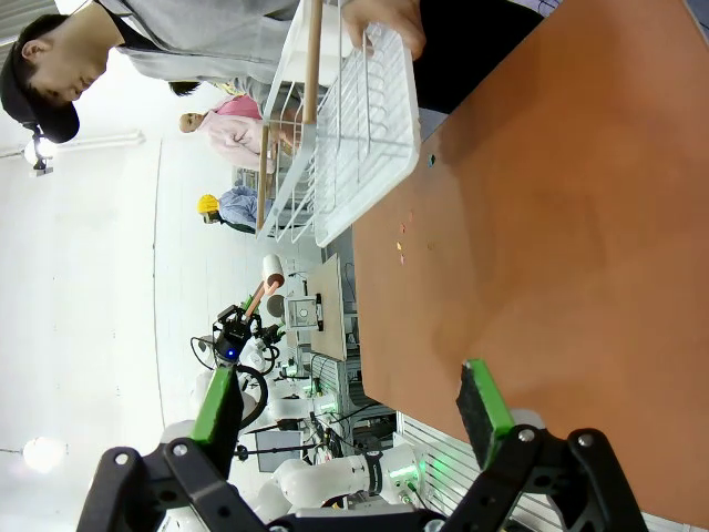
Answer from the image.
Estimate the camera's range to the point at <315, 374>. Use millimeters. 2729 mm
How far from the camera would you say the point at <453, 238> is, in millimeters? 717 mm
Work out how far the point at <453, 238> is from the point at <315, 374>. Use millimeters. 2199 mm
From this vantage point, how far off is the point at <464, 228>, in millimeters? 673 mm
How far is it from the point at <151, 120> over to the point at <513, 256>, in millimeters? 4030 mm
